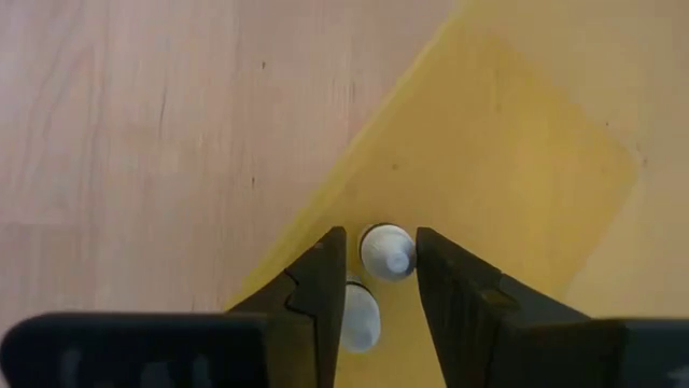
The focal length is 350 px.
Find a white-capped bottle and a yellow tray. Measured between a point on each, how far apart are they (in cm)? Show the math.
White-capped bottle: pixel (387, 251), depth ≈ 10.4 cm
Yellow tray: pixel (506, 162), depth ≈ 15.0 cm
Difference in the image plane ≈ 6.5 cm
Depth difference = 15.0 − 10.4 = 4.6 cm
Distance = √(difference in the image plane² + depth difference²) = √(6.5² + 4.6²) = 8.0 cm
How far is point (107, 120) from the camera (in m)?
0.130
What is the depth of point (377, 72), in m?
0.144
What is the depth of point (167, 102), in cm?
13.3
